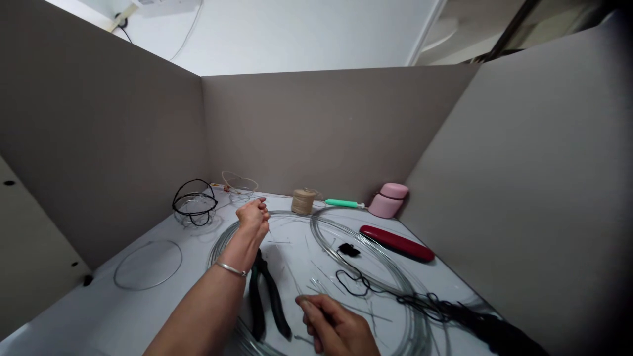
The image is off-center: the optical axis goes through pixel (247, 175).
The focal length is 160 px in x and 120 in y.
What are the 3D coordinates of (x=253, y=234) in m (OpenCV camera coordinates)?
(0.011, 0.144, 0.291)

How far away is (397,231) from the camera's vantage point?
521mm

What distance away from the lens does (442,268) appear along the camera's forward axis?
399mm

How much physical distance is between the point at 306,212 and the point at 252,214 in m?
0.349

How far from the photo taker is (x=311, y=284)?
1.101 ft

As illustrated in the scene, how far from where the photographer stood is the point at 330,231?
1.646 ft

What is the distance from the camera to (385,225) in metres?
0.547

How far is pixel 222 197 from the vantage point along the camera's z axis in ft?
2.302

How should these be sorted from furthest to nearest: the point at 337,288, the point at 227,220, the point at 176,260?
the point at 227,220
the point at 176,260
the point at 337,288

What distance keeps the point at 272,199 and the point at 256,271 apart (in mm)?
393

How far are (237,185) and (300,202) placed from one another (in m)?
0.284

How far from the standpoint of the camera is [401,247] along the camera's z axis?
0.426 meters

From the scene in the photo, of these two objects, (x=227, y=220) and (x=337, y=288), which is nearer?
(x=337, y=288)

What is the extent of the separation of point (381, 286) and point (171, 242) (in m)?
0.505

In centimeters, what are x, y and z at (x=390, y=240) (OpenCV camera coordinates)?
(40.6, 24.6, 44.9)

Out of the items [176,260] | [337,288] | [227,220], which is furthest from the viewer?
[227,220]

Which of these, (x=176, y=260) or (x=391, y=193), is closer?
(x=176, y=260)

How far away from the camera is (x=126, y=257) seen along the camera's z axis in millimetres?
384

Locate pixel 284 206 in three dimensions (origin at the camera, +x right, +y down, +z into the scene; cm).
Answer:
(14.9, 16.6, 64.1)

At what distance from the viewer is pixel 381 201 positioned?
0.591 meters

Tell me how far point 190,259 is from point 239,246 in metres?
0.206

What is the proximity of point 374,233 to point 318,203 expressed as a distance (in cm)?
22.3

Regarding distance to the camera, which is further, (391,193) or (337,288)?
(391,193)
